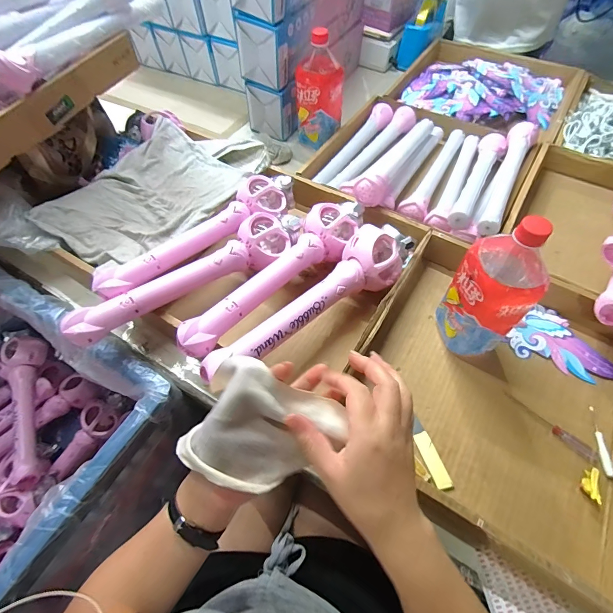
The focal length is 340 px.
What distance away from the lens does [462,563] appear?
0.38 meters

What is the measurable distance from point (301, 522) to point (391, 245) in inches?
17.54

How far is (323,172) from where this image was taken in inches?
27.36

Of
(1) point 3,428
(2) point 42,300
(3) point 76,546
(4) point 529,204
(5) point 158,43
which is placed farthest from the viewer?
(5) point 158,43

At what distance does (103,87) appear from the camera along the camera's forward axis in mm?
595

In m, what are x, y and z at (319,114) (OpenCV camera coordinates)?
(0.027, -0.401, 0.709)

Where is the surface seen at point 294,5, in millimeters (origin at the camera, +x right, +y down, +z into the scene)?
(-23, -565, 637)

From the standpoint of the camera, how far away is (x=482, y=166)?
66.5 centimetres

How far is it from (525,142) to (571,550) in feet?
2.16

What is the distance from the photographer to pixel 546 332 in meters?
0.51

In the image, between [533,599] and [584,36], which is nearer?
[533,599]

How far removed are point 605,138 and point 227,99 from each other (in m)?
0.89

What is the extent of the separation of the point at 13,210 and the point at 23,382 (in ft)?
1.40

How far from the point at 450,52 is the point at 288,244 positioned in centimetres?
86.7

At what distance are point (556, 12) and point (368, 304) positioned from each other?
106.0 cm

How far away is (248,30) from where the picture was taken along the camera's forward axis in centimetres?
64.5

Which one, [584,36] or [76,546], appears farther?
[584,36]

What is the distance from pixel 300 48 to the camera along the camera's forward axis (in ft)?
2.29

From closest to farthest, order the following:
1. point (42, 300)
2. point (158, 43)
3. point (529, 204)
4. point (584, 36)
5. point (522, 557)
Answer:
point (522, 557)
point (42, 300)
point (529, 204)
point (158, 43)
point (584, 36)

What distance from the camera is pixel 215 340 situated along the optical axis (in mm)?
439

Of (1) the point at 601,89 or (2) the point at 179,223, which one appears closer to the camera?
(2) the point at 179,223

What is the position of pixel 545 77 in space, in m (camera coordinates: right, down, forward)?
(0.609, -0.584, 0.863)

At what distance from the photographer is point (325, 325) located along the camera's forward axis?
53.3 cm
